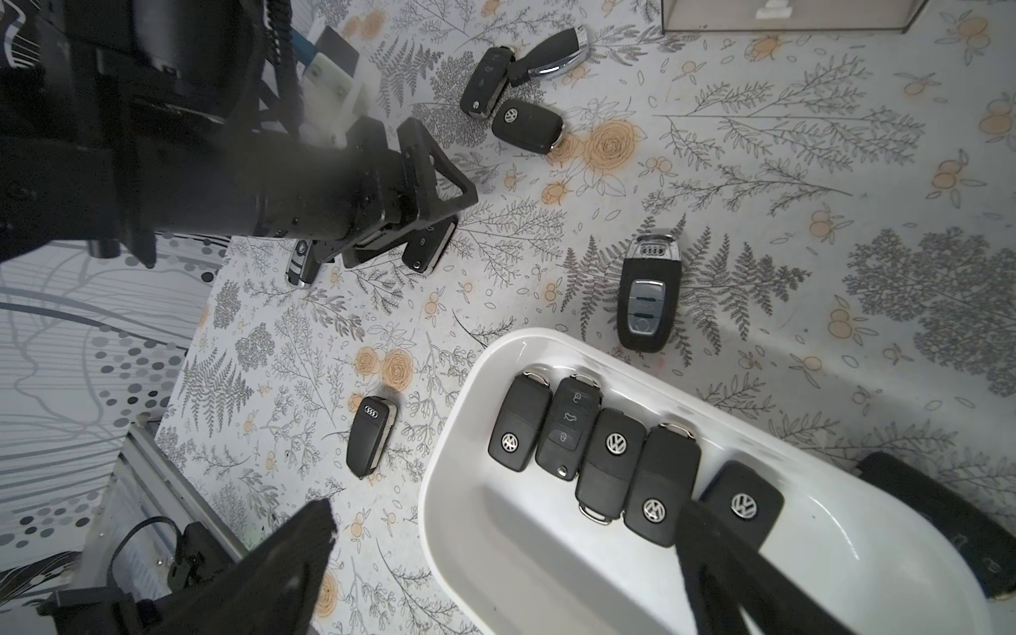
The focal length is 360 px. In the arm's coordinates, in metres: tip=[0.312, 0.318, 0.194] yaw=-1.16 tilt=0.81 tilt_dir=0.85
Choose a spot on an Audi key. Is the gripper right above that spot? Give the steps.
Audi key: pixel (371, 436)
Where the gripper would land: (603, 460)
Gap right in the image: about -0.201 m
Gap up in the image: about 0.008 m
Image right, in the arm's axes = (cos(yaw), sin(yaw)) = (cos(-1.16), sin(-1.16)) = (0.399, -0.917)
Image up, in the arm's axes = (-sin(yaw), cos(yaw)) = (0.917, 0.399)
Move = gap right * image right + gap up * image up = -0.201 * (0.399, -0.917) + 0.008 * (0.917, 0.399) = (-0.073, 0.188) m
Target = tip + move = (0.312, 0.318) + (-0.073, 0.188) = (0.239, 0.506) m
Distance to move = sqrt((-0.073)^2 + 0.188^2) = 0.202 m
Lined up (within 0.02 m)? 0.202 >= 0.02, so no
